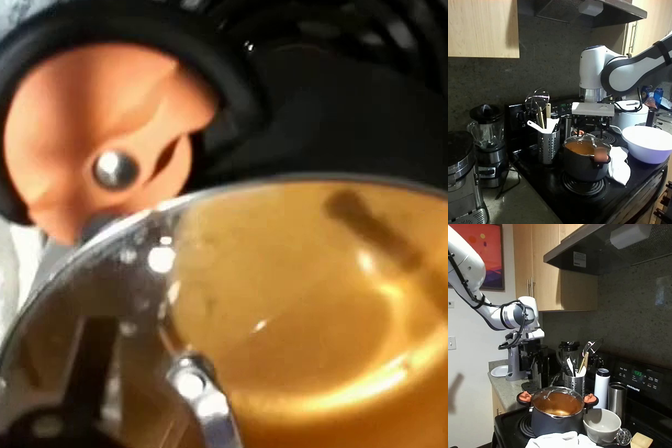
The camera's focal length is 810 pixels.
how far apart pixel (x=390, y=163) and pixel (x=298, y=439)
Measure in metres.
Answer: 0.150
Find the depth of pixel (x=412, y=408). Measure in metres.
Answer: 0.323
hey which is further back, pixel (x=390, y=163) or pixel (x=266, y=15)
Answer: pixel (x=266, y=15)
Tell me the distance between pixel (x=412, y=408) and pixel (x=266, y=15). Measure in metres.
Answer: 0.180
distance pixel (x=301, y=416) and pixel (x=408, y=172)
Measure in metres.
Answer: 0.145
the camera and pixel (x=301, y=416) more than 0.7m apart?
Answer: Nope.
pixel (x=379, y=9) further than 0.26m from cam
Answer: Yep.
